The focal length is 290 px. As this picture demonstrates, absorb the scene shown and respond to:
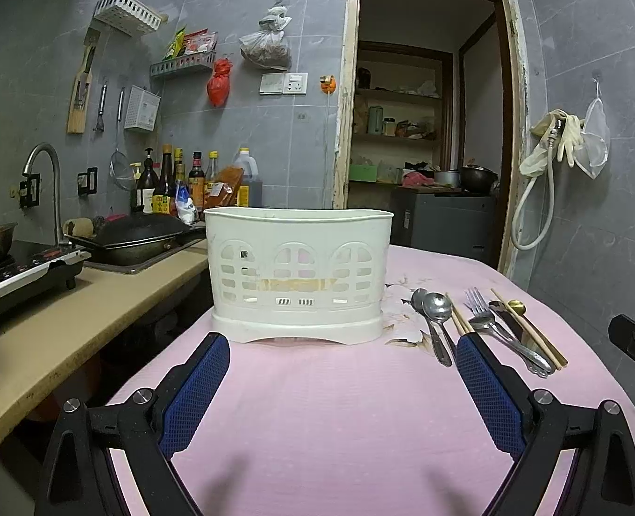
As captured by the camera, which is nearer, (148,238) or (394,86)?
(148,238)

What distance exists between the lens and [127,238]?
53.0cm

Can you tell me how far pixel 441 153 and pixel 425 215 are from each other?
1.047 m

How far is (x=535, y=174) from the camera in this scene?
778 mm

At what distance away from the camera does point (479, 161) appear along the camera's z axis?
155.2 centimetres

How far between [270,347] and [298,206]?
0.796m

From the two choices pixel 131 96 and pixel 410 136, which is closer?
pixel 131 96

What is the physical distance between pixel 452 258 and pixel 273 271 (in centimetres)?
48.5

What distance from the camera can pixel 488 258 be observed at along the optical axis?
4.457ft

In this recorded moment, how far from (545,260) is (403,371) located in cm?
102.8

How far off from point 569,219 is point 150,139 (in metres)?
1.595

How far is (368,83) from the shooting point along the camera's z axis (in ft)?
6.496

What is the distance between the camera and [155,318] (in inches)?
15.02

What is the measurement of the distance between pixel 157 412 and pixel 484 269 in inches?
24.28

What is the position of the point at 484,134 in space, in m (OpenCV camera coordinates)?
(1.031, -0.775, 1.452)

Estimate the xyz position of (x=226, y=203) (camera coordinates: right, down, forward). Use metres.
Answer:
(-0.299, -0.177, 0.893)

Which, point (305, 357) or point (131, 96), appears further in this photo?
point (131, 96)

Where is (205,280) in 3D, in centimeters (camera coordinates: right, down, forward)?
(-22.0, 4.3, 53.2)

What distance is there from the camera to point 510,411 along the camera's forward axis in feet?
0.196

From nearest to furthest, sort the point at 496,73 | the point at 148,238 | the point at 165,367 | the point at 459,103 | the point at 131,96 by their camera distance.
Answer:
1. the point at 165,367
2. the point at 148,238
3. the point at 131,96
4. the point at 496,73
5. the point at 459,103

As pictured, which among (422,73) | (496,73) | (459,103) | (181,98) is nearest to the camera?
(181,98)

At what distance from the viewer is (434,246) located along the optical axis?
1.362 m

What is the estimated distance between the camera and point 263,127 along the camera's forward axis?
94.8 cm
